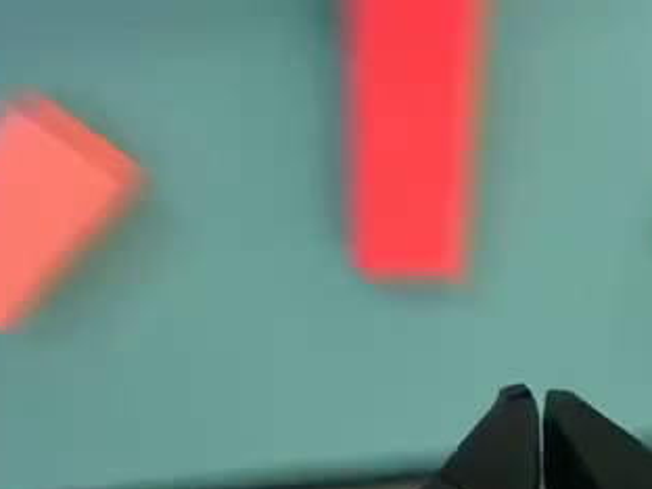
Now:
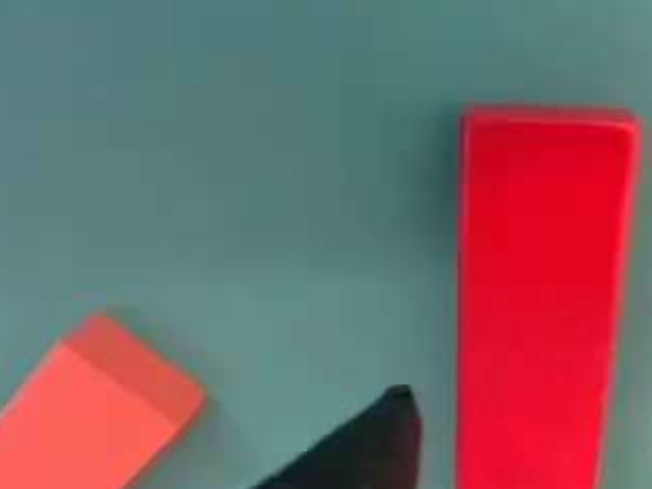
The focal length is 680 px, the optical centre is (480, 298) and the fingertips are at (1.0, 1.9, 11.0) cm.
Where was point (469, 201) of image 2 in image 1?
[359, 4]
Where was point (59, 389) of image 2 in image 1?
[25, 157]
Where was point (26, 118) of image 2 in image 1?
out of view
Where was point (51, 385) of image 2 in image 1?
[14, 153]
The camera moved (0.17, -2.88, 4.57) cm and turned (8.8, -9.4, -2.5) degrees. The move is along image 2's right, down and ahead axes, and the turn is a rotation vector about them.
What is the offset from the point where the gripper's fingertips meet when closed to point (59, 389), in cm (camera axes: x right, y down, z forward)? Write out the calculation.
Match in image 1: (25, 157)
Lens distortion: small
Without the rotation = (25, 157) rotated by (-8.8, 9.4, 2.5) degrees = (182, 256)
Parallax in y = 256 - 389 = -133 px
Pixels from centre = 256 - 298 = -42 px
Depth = (focal length × move down - pixels from centre × move ahead) / parallax = (680 × (-2.88) - (-42) × 4.57) / (-133) = (-1958.4 - (-191.94)) / (-133) = -1766.46 / (-133) = 13.3 cm
Right of the camera = (x - centre x) × depth / focal length = (59 - 480) × 13.3 / 680 = -8.2 cm
Down from the camera = (y - centre y) × depth / focal length = (389 - 298) × 13.3 / 680 = 1.8 cm
From the fingertips = (right, down, depth) - fingertips = (-8.2, 1.8, 13.3) - (1.0, 1.9, 11.0) = (-9.2, -0.1, 2.3) cm
Is that point where the fingertips would close? no
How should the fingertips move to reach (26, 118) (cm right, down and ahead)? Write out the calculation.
Match in image 1: out of view, so can't triangulate
Estimated depth ≈ 12.0 cm
Right of the camera = (x - centre x) × depth / focal length = (26 - 480) × 12.0 / 680 = -8.0 cm
Down from the camera = (y - centre y) × depth / focal length = (118 - 298) × 12.0 / 680 = -3.2 cm
From the fingertips = (right, down, depth) - fingertips = (-8.0, -3.2, 12.0) - (1.0, 1.9, 11.0) = (-9.0, -5.1, 1.0) cm
Is that point where the fingertips would close? no
